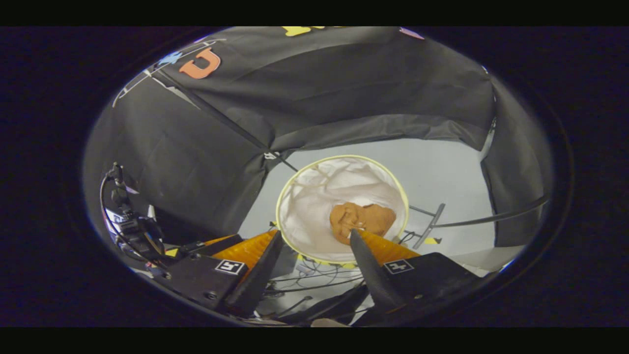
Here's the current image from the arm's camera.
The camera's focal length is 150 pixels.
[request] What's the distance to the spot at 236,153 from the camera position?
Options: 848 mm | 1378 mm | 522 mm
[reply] 848 mm
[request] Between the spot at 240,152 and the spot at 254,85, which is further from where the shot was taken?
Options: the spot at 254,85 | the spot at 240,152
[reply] the spot at 240,152
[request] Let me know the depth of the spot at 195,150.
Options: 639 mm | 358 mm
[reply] 639 mm
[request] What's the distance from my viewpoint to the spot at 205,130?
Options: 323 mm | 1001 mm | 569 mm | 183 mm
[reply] 569 mm
